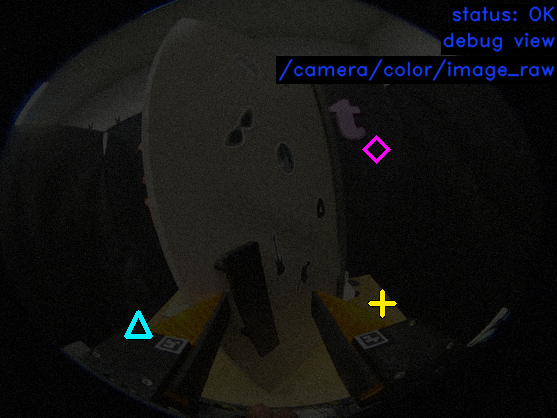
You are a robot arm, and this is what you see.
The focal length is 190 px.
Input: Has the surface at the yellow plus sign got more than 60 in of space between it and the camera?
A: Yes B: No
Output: B
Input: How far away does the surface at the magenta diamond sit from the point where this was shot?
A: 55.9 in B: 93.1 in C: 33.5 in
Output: C
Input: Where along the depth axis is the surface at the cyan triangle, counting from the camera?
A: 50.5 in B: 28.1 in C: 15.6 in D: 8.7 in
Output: B
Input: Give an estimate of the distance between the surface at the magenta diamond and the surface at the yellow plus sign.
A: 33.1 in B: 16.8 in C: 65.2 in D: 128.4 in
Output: A
